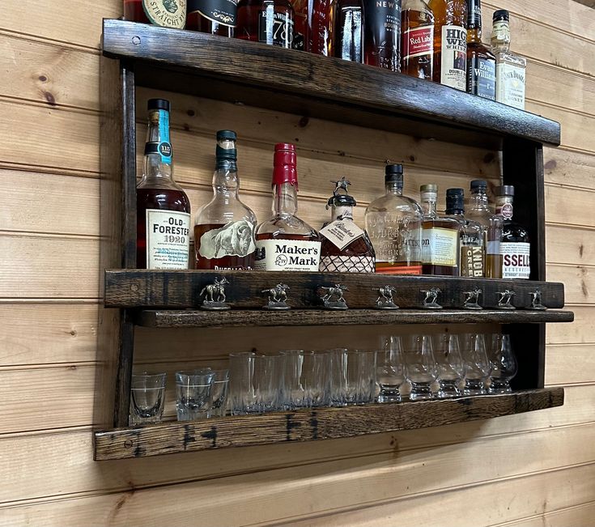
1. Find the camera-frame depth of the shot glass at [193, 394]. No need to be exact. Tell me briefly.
Around 147 centimeters.
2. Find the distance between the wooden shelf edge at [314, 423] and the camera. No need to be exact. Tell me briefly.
151 centimeters or so.
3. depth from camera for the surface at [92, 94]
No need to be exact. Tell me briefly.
It's roughly 153 centimeters from the lens.
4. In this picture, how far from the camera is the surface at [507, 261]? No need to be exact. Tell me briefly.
178 centimeters.
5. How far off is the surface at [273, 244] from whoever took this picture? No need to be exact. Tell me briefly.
Close to 150 centimeters.
